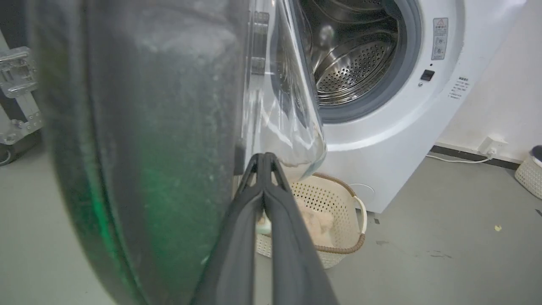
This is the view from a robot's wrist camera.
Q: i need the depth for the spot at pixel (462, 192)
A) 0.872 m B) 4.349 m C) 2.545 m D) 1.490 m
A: A)
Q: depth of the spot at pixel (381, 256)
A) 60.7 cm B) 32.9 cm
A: A)
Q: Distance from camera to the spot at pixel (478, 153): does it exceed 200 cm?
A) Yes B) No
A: B)
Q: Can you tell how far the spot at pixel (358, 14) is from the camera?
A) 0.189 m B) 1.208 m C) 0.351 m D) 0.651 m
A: D)
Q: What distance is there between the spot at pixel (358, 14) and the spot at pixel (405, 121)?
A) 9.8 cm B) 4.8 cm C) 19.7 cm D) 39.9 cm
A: D)
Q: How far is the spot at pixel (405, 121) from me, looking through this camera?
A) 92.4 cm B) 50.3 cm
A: B)
